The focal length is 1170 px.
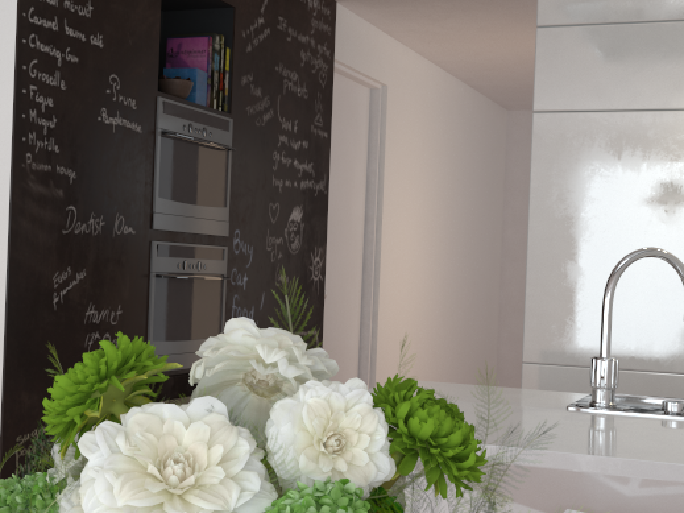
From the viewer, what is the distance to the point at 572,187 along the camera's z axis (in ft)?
14.0

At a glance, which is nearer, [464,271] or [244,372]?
[244,372]

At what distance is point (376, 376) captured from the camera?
637 cm

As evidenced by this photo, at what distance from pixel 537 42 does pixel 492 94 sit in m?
3.99

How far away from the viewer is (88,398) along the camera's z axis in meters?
0.67

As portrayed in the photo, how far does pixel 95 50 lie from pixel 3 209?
663mm

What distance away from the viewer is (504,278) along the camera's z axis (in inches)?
355

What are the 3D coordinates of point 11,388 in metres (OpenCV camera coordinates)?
(-0.96, 0.38, 3.33)

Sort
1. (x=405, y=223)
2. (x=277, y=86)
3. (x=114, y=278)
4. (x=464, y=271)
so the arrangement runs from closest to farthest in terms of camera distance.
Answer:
1. (x=114, y=278)
2. (x=277, y=86)
3. (x=405, y=223)
4. (x=464, y=271)

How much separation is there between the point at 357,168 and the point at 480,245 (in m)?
2.37

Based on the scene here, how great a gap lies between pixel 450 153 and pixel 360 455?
23.0ft

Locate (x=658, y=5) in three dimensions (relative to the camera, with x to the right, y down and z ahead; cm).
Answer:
(110, -88, 417)

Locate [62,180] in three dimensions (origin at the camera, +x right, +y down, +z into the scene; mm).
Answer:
(-853, -233, 3537)

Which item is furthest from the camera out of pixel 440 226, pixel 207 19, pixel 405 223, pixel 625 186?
pixel 440 226

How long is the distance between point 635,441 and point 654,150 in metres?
1.91

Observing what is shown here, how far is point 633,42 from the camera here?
13.8ft

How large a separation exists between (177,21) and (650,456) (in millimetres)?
3018

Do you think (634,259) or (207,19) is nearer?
(634,259)

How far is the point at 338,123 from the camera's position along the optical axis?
5.96 metres

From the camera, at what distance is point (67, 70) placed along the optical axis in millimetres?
3547

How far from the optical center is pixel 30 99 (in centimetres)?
338

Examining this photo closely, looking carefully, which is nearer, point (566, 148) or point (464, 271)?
point (566, 148)

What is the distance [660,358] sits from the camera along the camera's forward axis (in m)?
4.13
